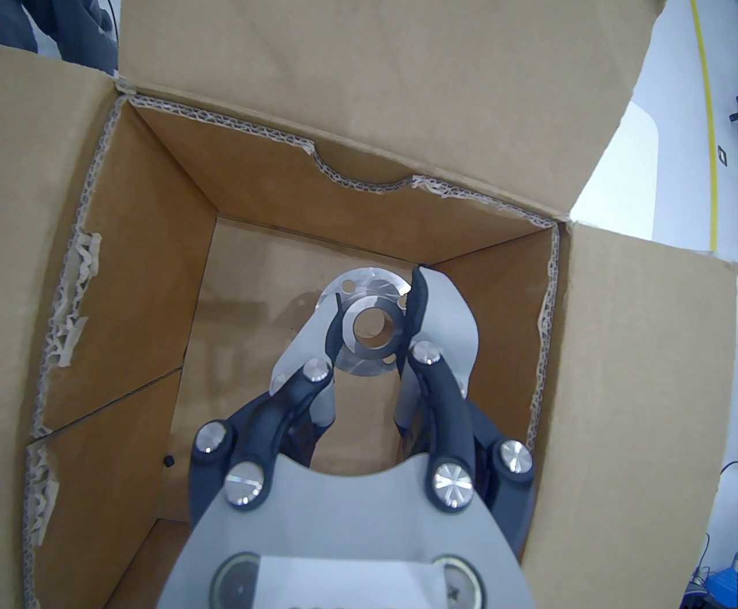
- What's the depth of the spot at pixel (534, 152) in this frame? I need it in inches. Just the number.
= 5.2
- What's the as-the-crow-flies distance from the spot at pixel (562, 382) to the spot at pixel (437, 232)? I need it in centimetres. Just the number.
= 11.9
